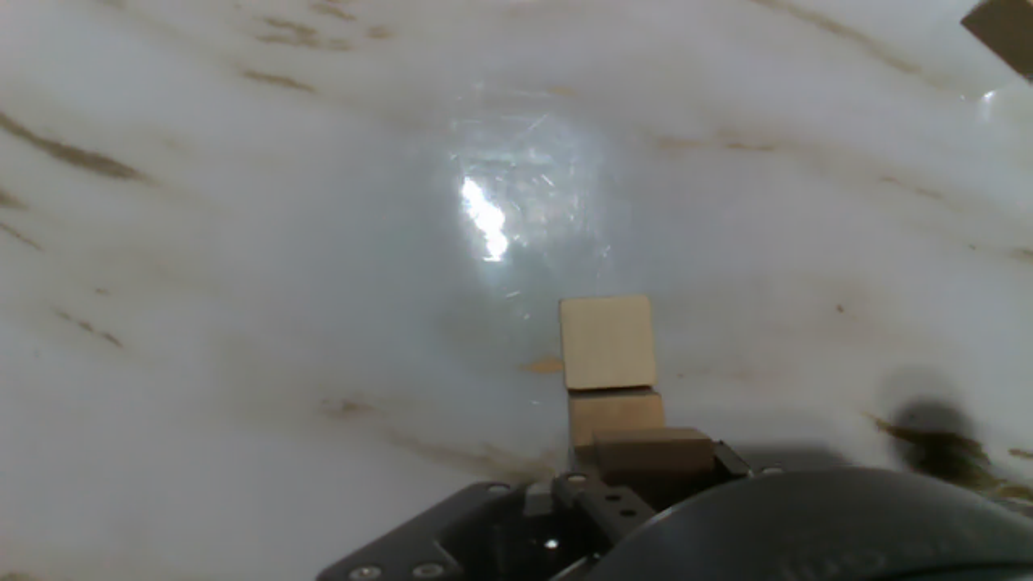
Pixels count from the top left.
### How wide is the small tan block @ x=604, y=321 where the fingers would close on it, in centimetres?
3 cm.

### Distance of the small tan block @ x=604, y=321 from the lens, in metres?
0.24 m.

